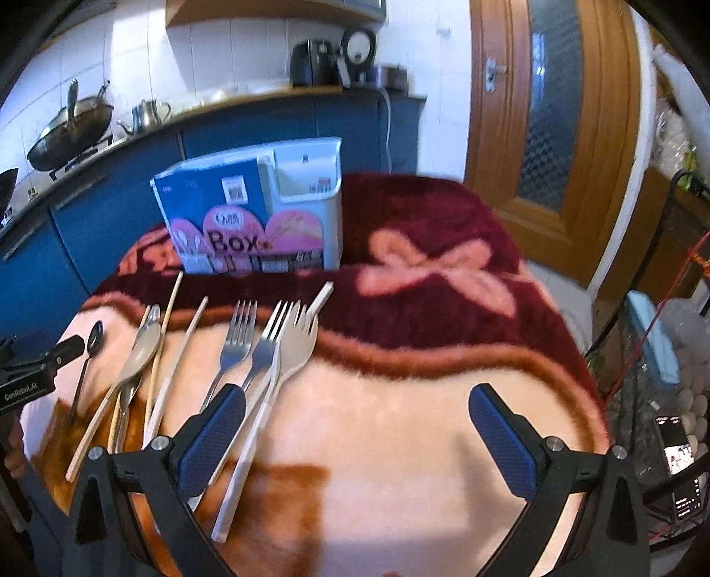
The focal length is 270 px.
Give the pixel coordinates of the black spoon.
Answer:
(90,350)

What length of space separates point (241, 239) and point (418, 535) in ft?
0.829

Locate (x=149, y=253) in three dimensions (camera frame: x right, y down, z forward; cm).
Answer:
(-31.2, -8.3, 31.8)

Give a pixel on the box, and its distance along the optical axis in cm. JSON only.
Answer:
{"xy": [262, 208], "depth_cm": 20.5}

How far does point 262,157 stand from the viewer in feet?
0.572

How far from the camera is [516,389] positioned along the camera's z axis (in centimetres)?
14.9

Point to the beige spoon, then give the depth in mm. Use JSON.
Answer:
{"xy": [142, 350], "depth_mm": 168}

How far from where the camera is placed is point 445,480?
0.114m

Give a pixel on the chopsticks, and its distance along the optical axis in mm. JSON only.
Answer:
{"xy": [166, 319], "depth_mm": 200}

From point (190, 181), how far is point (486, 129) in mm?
1367

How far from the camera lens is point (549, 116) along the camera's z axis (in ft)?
2.505

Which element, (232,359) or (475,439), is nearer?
(475,439)

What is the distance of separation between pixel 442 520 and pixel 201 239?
285mm

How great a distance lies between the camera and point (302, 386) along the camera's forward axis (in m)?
0.162

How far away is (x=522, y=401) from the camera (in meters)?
0.142

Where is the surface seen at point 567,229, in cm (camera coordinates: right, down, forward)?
(106.4, -39.7, 101.8)

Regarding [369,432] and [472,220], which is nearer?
[369,432]

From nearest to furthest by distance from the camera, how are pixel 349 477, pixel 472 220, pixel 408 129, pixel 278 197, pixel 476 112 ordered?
pixel 349 477
pixel 278 197
pixel 472 220
pixel 476 112
pixel 408 129

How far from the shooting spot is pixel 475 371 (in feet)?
0.535

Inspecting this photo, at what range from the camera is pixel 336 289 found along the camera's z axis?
228 mm

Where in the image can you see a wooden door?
(554,111)

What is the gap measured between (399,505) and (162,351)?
0.205m

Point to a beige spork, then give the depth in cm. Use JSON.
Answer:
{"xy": [297, 341], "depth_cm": 18.6}
